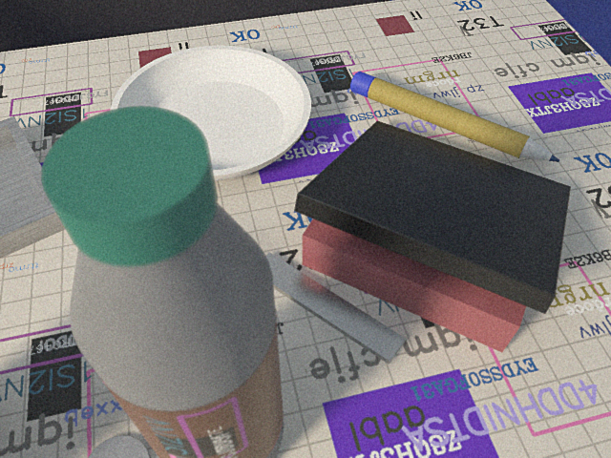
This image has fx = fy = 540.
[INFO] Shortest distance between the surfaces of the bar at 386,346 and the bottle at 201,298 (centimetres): 4
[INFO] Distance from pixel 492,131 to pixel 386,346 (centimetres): 15
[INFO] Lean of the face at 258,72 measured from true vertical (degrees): 41
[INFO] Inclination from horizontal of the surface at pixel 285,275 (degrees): 0
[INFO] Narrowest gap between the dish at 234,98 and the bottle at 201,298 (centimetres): 10
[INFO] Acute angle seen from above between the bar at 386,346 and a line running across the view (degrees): 37
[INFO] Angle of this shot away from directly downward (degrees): 38
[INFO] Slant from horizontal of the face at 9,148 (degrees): 0
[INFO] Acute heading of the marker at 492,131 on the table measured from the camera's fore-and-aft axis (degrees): 58
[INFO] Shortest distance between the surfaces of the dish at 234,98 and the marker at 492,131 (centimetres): 3
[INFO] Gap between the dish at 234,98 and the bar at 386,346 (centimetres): 5
